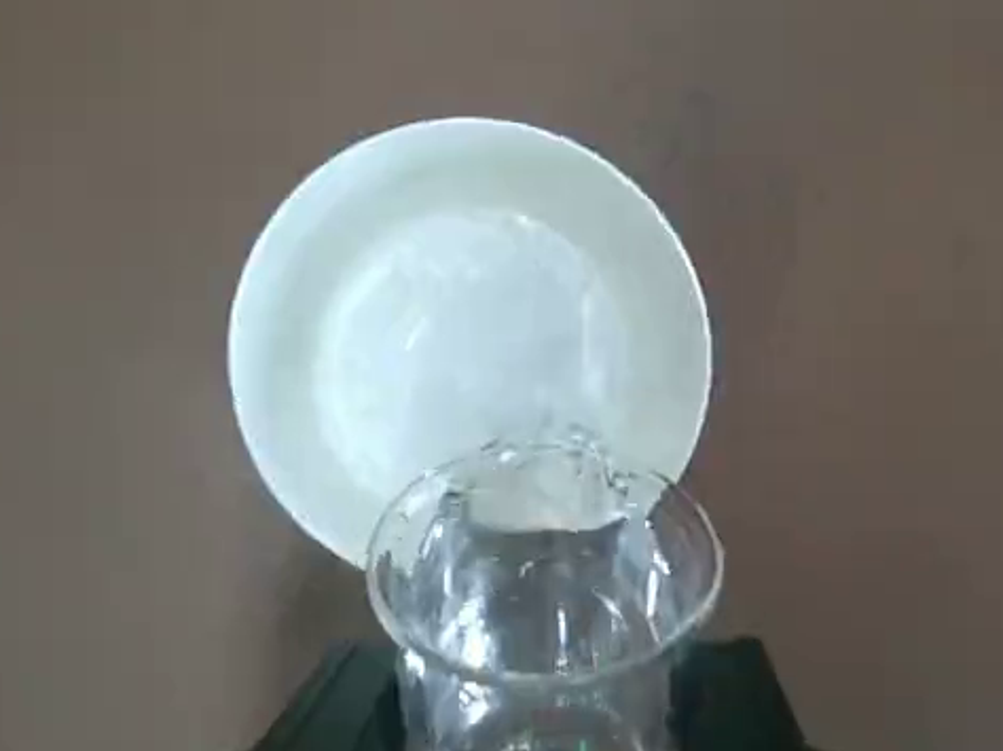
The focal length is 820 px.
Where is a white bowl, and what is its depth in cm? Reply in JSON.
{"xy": [464, 284], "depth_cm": 24.4}
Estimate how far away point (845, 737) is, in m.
0.263
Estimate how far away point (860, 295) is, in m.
0.272
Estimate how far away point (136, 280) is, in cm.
23.2
